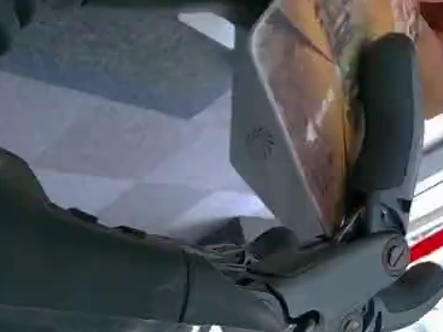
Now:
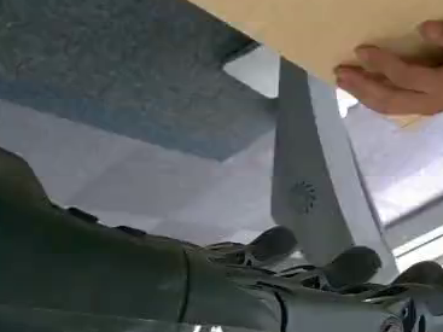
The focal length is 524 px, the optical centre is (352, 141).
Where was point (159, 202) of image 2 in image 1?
[131, 164]
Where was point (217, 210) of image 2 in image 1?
[193, 173]
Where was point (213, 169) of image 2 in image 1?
[179, 127]
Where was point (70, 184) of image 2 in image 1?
[32, 145]
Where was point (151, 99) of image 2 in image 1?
[107, 53]
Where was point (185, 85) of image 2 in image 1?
[141, 36]
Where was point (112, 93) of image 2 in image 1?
[65, 46]
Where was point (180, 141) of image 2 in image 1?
[144, 99]
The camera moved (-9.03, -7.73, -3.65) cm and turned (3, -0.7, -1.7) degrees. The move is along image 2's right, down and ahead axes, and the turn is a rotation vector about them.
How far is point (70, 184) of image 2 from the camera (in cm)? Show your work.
In image 1: (32, 145)
Lens distortion: small
Corrected for the turn = (32, 145) rotated by (-3, 0.7, 1.7) degrees = (40, 163)
Disparity in x = 40 − 70 = -30 px
Pixels from centre = 40 − 352 = -312 px
Depth = (focal length × move right − pixels from centre × move ahead) / disparity = (524 × (-9.03) − (-312) × (-3.65)) / (-30) = (-4731.72 − 1138.8) / (-30) = -5870.52 / (-30) = 195.7 cm
